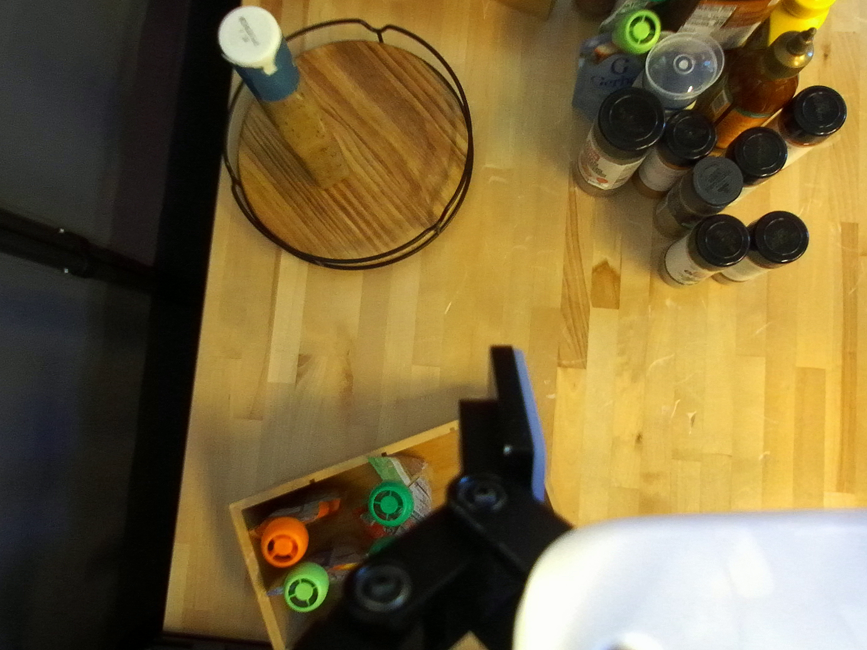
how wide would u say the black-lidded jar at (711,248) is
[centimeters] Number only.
4.1

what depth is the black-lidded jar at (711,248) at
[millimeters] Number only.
540

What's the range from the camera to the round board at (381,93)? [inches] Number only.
25.7

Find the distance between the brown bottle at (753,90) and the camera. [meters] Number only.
0.548

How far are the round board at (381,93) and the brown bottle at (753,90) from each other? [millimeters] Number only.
337

